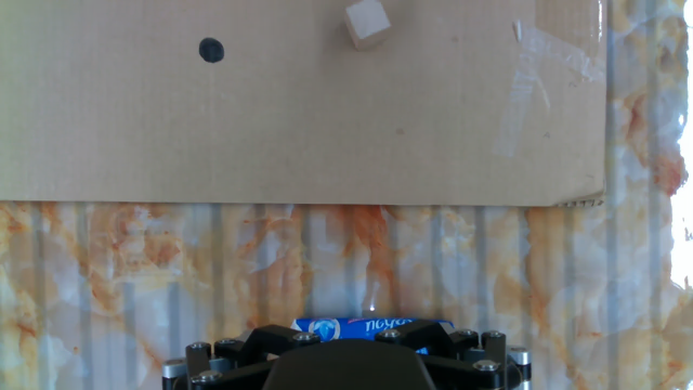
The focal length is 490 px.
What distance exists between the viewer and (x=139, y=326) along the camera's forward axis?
0.444m

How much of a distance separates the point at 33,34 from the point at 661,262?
23.66 inches

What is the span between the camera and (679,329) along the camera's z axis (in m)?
0.452

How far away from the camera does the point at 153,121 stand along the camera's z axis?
1.426 feet

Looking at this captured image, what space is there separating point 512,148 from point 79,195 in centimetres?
38.8

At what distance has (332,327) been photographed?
42.9cm

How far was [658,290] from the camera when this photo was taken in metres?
0.451

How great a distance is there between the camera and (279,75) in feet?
1.427

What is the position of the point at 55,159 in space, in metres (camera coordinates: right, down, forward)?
(-0.261, -0.037, 0.434)

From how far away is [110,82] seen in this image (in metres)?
0.433

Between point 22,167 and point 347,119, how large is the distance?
291 millimetres

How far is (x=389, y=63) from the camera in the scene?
1.430 feet

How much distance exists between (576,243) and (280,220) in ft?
0.888

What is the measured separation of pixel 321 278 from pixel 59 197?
0.799 feet

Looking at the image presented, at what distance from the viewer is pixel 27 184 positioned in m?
0.435

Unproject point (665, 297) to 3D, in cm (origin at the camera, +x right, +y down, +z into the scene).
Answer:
(28.9, 8.8, 45.1)

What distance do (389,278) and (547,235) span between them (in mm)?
150

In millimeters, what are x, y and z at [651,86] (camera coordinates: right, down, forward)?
(274, -106, 446)
